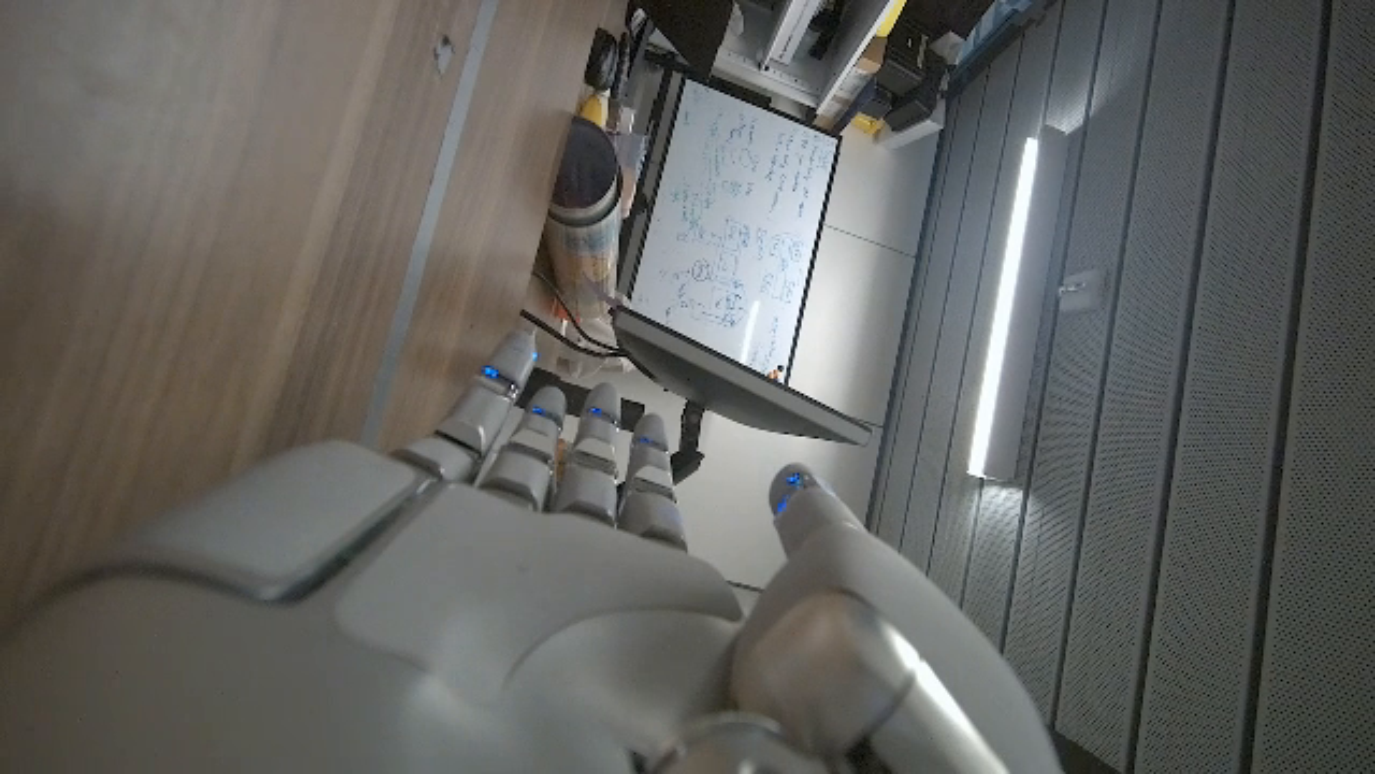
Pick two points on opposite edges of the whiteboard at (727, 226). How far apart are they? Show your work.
Real size ≈ 73.5 cm
Edges: (653, 208), (816, 249)
Apparent size = √((816 - 653)² + (249 - 208)²) = 168 px
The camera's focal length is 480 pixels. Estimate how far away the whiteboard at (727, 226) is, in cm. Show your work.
Distance = focal length · real size / apparent size = 480 · 73.5 / 168 = 210.0 cm
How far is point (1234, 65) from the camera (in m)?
1.295
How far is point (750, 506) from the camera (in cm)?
235.8
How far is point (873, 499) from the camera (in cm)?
239.7
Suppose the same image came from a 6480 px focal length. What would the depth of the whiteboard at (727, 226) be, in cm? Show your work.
Distance = focal length · real size / apparent size = 6480 · 73.5 / 168 = 2835.0 cm
